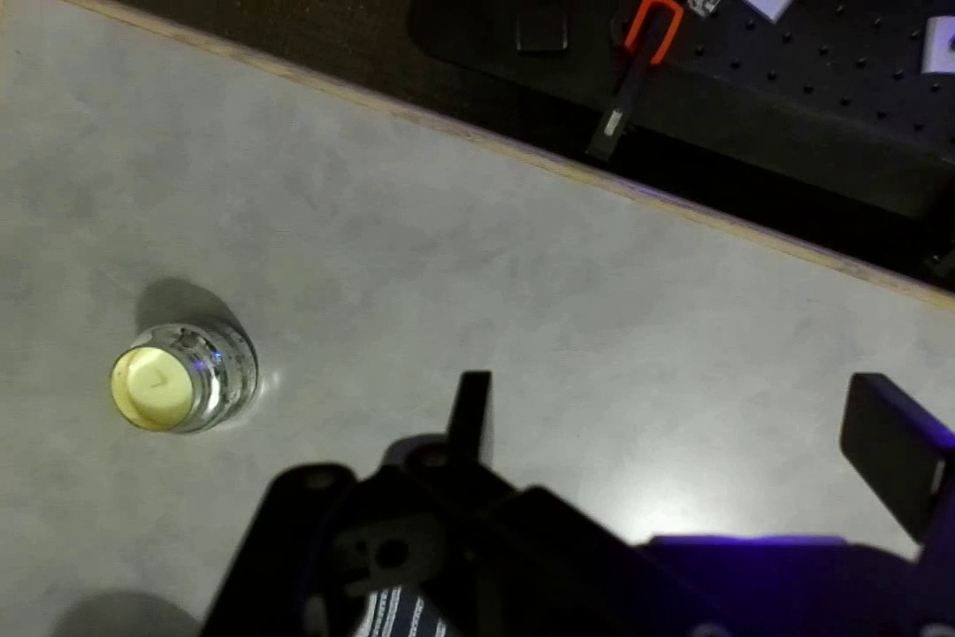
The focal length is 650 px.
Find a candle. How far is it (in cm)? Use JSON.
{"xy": [152, 390], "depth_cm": 42.0}
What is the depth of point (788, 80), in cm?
42.7
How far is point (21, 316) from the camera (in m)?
0.481
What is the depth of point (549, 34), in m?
0.439
